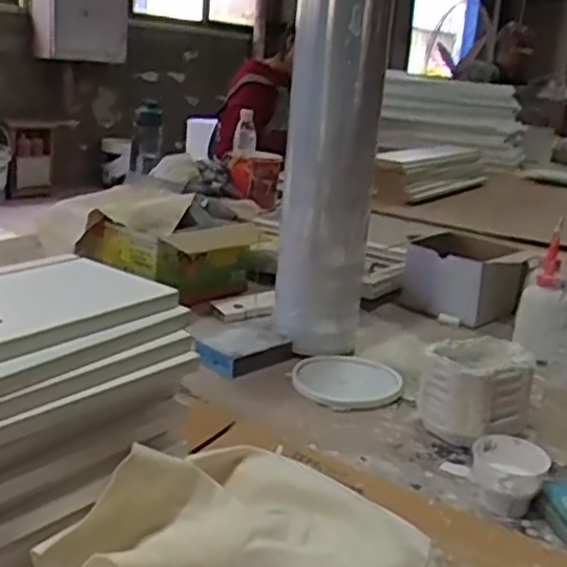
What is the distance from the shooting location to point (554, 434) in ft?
2.426

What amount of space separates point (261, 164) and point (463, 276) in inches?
29.95

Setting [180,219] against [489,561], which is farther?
[180,219]

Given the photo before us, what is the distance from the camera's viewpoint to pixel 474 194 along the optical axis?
2232mm

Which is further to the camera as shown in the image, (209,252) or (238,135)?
(238,135)

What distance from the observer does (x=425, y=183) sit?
204.4 centimetres

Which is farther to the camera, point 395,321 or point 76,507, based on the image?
point 395,321

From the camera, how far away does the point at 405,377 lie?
88.8cm

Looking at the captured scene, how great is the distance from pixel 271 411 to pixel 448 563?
270 mm

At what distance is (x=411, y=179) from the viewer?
2.012 m

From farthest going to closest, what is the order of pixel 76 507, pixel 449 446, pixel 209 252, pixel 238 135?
pixel 238 135
pixel 209 252
pixel 449 446
pixel 76 507

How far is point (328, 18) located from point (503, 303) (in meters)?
0.525

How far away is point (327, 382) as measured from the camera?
2.781ft

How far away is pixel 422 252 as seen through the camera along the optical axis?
3.572 ft

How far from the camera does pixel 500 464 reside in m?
0.687

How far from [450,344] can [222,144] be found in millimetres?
1602

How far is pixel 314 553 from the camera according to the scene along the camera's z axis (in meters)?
0.489

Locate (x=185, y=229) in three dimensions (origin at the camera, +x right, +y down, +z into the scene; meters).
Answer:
(-0.138, -0.076, 1.048)

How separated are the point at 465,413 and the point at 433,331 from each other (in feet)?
1.163

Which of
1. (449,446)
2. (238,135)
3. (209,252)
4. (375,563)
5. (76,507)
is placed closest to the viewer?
(76,507)

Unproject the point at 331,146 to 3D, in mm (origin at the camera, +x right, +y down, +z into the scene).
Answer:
(53, -153, 825)

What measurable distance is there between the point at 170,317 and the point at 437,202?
1692mm

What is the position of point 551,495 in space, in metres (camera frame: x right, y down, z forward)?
(0.234, 0.185, 0.660)
